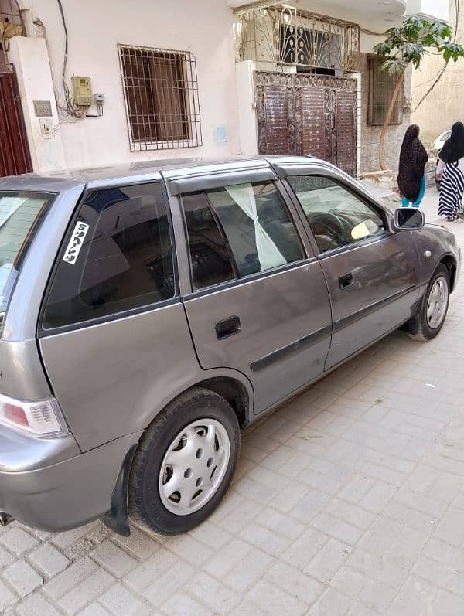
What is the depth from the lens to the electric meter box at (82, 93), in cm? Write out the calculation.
Edges: (81, 76), (83, 107)
Actual size across the line of sight ≈ 37.9 cm
Apparent size = √((83 - 81)² + (107 - 76)²) = 31 px
Focal length ≈ 500 px
Depth = focal length × actual size / apparent size = 500 × 37.9 / 31 = 611.3 cm
